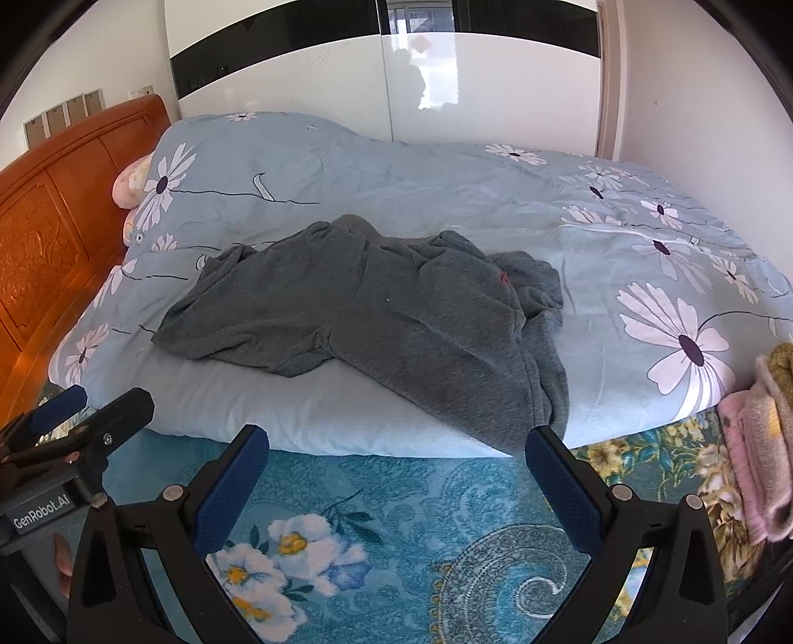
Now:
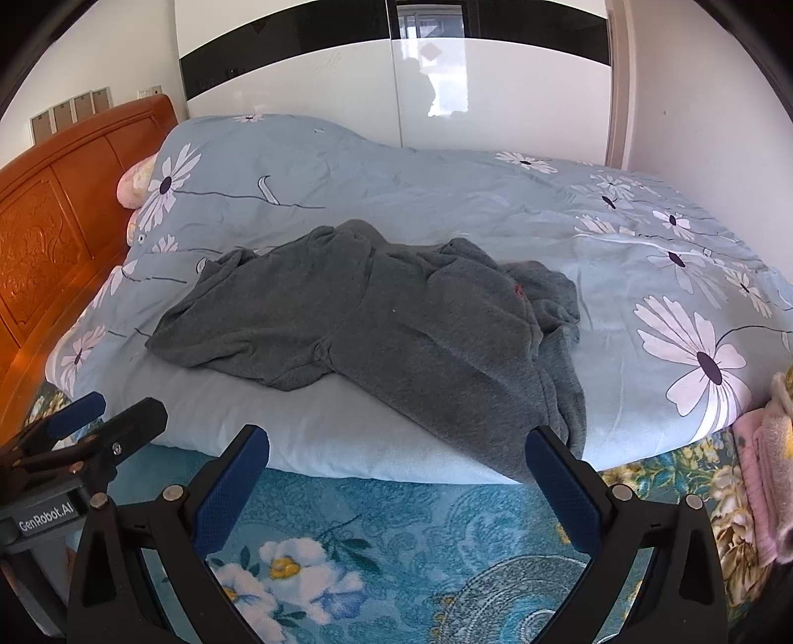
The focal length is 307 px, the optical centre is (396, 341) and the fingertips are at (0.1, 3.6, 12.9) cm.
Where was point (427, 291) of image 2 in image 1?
[419, 281]
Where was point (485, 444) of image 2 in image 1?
[474, 418]
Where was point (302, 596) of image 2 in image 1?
[309, 570]
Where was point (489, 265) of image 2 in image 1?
[477, 256]
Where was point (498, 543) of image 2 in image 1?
[490, 513]
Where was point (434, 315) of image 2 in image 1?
[426, 303]
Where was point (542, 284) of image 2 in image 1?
[527, 272]
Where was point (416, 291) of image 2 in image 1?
[408, 281]
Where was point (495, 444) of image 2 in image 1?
[483, 418]
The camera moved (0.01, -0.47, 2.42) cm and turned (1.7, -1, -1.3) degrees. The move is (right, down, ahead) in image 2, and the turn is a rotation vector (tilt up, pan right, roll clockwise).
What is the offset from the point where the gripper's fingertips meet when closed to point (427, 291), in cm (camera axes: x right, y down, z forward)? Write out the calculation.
In image 1: (419, 281)
Lens distortion: small
Corrected for the turn = (419, 281) rotated by (-1.7, 1, 1.3) degrees = (426, 291)
Disparity in x = 426 - 427 = -1 px, too small to triangulate
Estimated depth ≈ 32.5 cm
Right of the camera ≈ 3.4 cm
Down from the camera ≈ -5.4 cm
From the fingertips = (right, down, depth) - fingertips = (3.4, -5.4, 32.5) - (0.1, 3.6, 12.9) = (3.3, -9.0, 19.6) cm
Between the fingers? no
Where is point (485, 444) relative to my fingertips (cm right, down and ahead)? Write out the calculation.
In image 1: (474, 418)
Lens distortion: too large to triangulate
Estimated depth ≈ 21.5 cm
Right of the camera ≈ 6.7 cm
Down from the camera ≈ 7.7 cm
From the fingertips = (right, down, depth) - fingertips = (6.7, 7.7, 21.5) - (0.1, 3.6, 12.9) = (6.6, 4.1, 8.6) cm
Between the fingers? no
